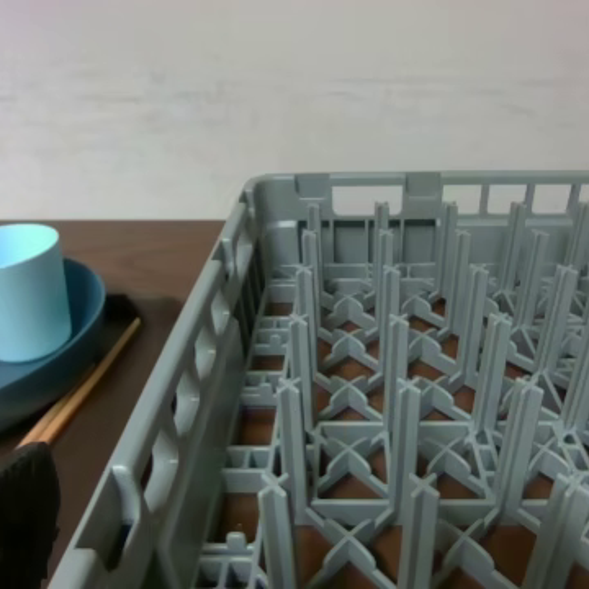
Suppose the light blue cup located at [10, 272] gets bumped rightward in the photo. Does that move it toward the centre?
Yes.
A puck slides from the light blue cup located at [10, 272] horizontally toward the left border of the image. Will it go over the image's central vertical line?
No.
